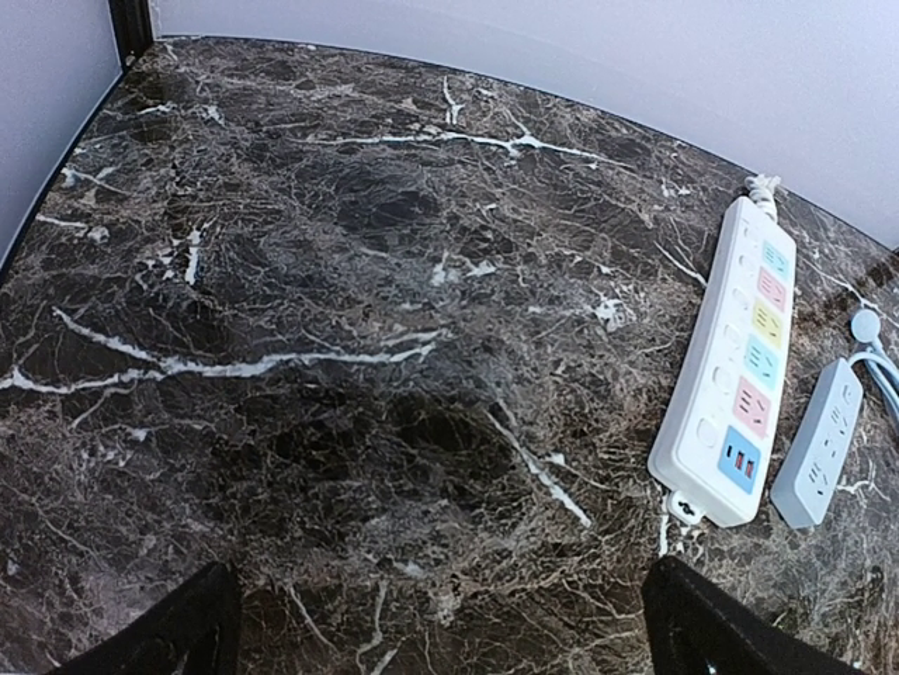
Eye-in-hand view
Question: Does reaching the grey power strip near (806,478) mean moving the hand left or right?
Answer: right

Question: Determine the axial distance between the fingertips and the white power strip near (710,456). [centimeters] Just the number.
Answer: 13.4

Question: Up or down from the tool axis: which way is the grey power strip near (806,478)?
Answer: down

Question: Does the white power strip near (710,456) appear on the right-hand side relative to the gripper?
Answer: Yes

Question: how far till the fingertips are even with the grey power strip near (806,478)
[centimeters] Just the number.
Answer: 13.7

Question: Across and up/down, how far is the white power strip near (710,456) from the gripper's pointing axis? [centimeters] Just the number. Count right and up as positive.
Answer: (15.5, -7.4)

